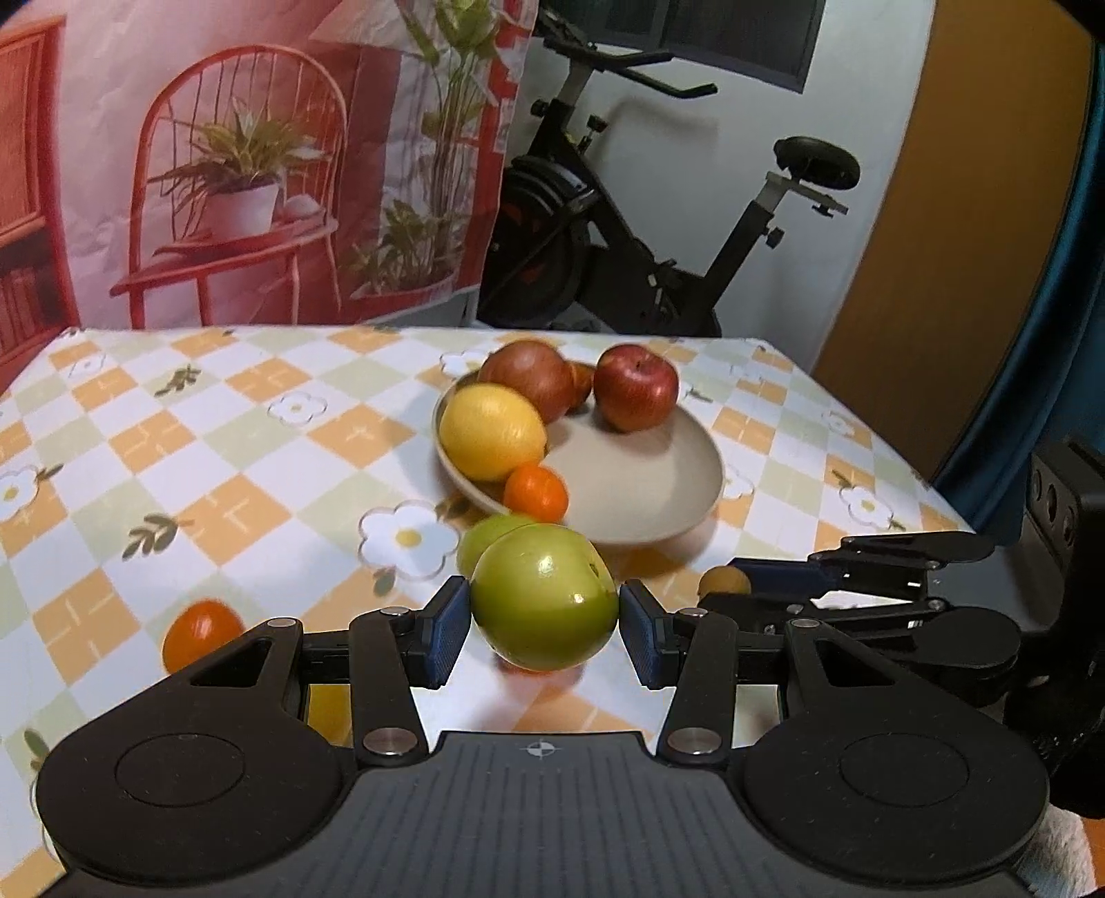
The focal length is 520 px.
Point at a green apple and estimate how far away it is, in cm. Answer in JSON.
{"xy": [544, 598], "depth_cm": 13.4}
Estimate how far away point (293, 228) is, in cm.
77.8
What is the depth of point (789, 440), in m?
0.438
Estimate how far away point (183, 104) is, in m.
0.462
